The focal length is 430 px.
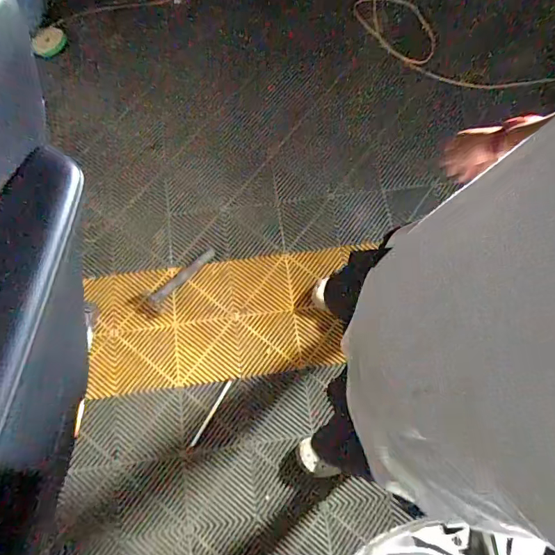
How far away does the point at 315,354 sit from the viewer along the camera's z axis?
142.0 cm

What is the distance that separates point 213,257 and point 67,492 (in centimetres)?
81.3

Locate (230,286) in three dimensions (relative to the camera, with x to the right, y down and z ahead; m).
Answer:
(-0.161, 0.027, 1.495)

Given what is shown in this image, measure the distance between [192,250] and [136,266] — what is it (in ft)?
0.632

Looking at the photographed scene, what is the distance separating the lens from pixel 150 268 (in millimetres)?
1480

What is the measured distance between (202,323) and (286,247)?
1.275 feet

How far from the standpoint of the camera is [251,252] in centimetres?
152.9

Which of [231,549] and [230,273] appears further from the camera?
[230,273]

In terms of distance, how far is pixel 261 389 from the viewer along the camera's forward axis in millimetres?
1408

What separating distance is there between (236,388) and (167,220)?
597mm

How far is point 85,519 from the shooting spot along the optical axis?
1284 millimetres

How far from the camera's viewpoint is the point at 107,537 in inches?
50.27

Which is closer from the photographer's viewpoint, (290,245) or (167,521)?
(167,521)

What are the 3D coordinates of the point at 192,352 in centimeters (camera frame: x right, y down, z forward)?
(-27.4, 24.2, 143.1)

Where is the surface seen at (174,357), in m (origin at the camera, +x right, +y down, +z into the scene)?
(-0.333, 0.255, 1.421)

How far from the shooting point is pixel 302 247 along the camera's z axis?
1.531m

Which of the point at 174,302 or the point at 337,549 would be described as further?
the point at 174,302

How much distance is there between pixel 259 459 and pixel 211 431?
0.169 metres

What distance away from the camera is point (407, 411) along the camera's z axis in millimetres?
458

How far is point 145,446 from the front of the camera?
1363 millimetres

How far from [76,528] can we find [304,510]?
641 millimetres
